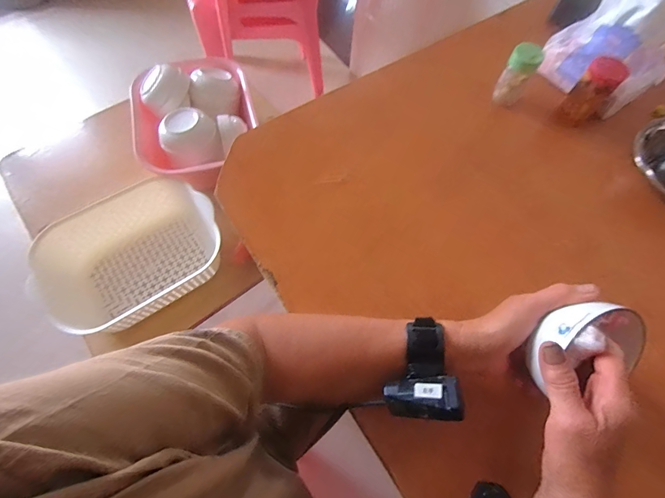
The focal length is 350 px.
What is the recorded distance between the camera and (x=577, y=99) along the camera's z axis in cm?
51.1

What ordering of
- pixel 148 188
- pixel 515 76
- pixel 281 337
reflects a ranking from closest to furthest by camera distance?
1. pixel 281 337
2. pixel 515 76
3. pixel 148 188

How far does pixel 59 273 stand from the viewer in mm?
630

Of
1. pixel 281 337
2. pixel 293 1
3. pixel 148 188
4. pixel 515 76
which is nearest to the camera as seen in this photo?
pixel 281 337

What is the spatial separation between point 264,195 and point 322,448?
0.842 metres

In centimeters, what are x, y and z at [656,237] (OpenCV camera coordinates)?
(44.6, -1.6, 48.5)

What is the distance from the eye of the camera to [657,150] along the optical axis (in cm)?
49.4

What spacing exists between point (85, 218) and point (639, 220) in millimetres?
872

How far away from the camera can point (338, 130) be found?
20.72 inches

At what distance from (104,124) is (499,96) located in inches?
32.15

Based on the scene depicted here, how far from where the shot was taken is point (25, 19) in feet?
5.552

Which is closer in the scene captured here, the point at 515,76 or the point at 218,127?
the point at 515,76

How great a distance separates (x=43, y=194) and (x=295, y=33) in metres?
0.883

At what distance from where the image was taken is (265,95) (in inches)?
60.57

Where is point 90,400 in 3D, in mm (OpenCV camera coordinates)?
(-130, 81, 189)

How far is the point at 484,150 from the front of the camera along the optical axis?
52.8cm

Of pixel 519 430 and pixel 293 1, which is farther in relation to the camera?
pixel 293 1

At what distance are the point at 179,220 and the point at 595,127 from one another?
0.755 meters

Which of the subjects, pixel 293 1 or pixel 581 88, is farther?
pixel 293 1

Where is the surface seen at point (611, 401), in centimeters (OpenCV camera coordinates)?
(21.3, 11.6, 26.9)

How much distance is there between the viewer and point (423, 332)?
1.136ft

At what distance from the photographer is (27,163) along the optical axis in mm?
743

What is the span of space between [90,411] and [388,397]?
9.47 inches
